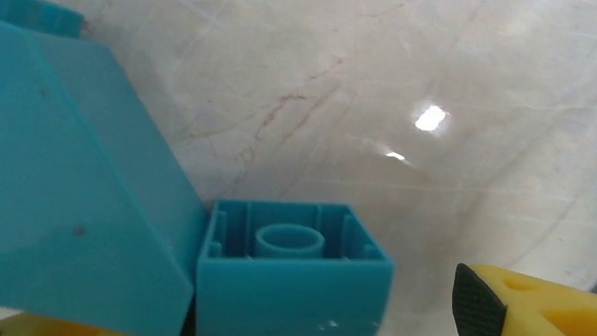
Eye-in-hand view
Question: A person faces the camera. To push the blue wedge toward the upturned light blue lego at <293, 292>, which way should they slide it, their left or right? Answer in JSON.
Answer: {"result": "left"}

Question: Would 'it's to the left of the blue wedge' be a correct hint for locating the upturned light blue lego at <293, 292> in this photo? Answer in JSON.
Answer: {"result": "no"}

